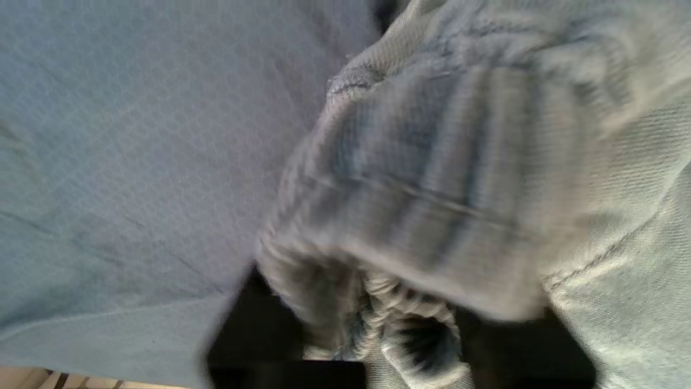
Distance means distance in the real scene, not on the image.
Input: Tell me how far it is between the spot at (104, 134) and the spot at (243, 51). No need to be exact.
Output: Approx. 9 cm.
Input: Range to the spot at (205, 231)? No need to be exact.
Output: Approx. 21 cm.
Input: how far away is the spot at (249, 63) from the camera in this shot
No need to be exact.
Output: Approx. 16 cm.
